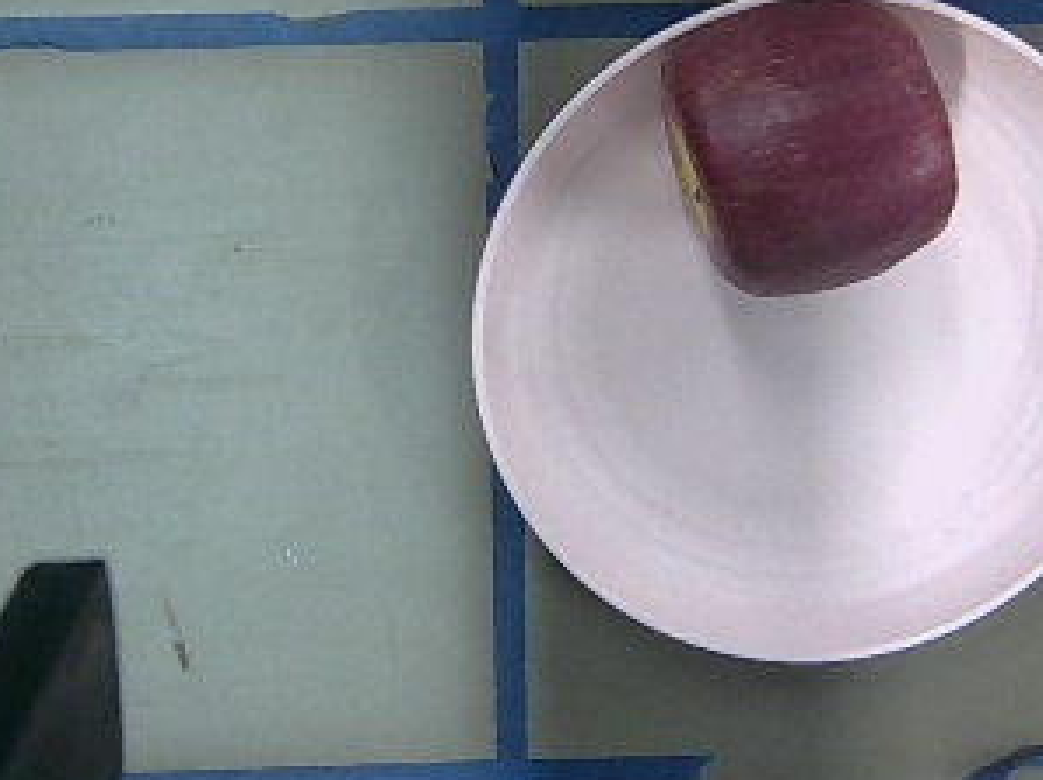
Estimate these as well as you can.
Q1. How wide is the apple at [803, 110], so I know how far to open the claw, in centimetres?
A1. Looks like 6.7 centimetres.

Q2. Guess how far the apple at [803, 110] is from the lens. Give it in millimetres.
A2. It's 398 millimetres away.

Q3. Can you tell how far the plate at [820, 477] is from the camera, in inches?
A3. The camera is 19.5 inches from the plate at [820, 477].

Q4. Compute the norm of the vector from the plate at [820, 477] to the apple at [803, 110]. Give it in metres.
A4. I'd say 0.146 metres.

